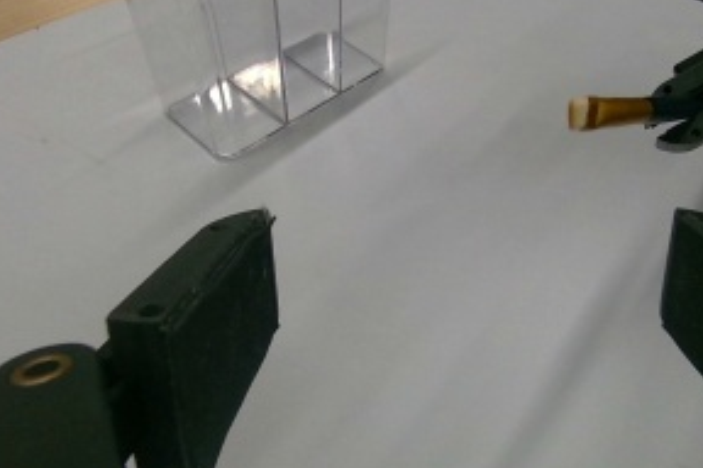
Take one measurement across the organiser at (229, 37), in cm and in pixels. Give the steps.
Real size: about 13.3 cm
Edges: (140, 37), (384, 37)
Size in pixels = 384 - 140 = 244 px
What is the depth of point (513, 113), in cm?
32.9
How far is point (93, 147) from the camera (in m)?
0.276
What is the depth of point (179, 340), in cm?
6.4
